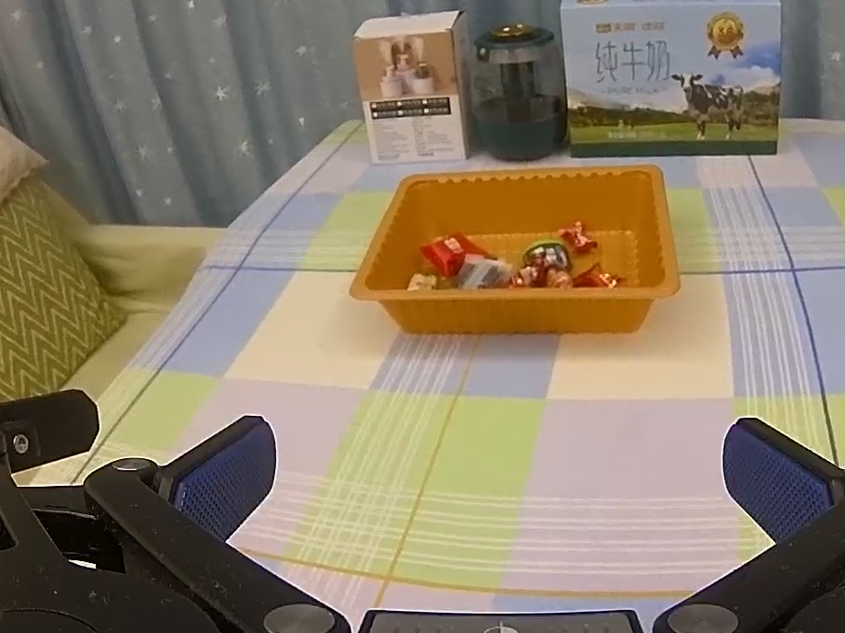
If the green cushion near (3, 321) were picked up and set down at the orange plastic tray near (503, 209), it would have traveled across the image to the right.
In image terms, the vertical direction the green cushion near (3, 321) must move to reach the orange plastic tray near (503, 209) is up.
